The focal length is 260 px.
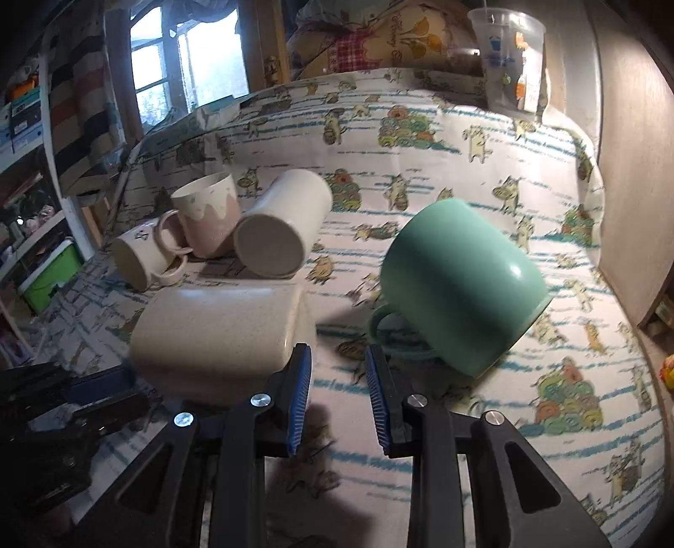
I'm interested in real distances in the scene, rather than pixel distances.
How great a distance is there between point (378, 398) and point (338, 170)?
1.076 feet

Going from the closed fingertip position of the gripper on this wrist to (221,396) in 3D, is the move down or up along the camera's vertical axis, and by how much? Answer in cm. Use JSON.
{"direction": "down", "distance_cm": 2.5}

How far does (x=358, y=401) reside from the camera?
14.8 cm

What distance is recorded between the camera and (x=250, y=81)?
41.0cm

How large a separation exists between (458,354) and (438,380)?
0.106 feet

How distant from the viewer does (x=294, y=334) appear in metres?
0.13

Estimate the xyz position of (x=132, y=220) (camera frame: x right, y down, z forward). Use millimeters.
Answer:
(-492, -156, 466)

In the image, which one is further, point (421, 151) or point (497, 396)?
point (421, 151)

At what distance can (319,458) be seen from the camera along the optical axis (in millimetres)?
122

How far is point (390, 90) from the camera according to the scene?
0.35 metres

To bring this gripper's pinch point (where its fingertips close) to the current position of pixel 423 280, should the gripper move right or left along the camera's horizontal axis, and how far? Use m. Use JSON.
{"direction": "right", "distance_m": 0.046}

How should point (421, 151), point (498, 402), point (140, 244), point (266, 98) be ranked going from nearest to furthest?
1. point (498, 402)
2. point (140, 244)
3. point (421, 151)
4. point (266, 98)

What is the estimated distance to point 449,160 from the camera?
0.946 feet

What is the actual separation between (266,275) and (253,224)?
0.06 metres

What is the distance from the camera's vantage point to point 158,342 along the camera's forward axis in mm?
114

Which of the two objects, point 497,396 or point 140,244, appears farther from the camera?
point 140,244

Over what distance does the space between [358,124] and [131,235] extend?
1.054ft

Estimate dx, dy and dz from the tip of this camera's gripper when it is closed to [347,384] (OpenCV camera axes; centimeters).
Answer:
(0.6, 2.7, 2.9)

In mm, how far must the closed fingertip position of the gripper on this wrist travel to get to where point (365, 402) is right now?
43

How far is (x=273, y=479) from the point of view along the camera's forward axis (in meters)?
0.11

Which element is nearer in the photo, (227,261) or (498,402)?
(498,402)

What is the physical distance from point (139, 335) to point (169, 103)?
1513mm

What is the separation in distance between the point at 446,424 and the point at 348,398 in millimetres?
95

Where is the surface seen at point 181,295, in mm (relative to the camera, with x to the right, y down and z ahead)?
(-96, 6, 140)

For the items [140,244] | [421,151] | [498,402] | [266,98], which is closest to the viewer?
[498,402]

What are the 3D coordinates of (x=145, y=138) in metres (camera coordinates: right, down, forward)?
(-0.425, -0.325, 0.388)

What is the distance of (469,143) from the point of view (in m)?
0.27
